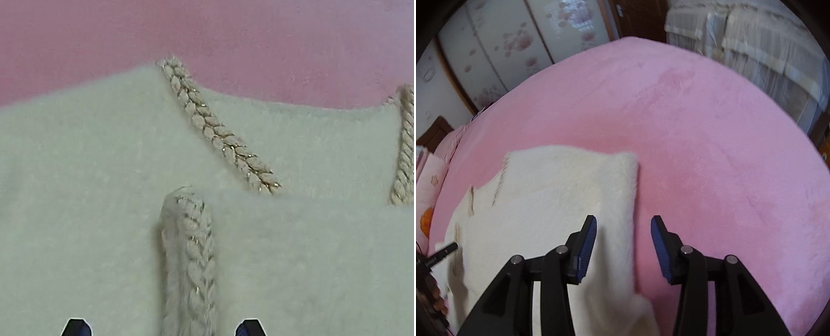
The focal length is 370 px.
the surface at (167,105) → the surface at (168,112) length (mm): 5
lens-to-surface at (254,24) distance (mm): 311
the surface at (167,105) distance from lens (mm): 209
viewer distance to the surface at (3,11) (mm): 278
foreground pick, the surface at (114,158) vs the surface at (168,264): surface at (168,264)
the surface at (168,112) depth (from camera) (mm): 205
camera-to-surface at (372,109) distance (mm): 252
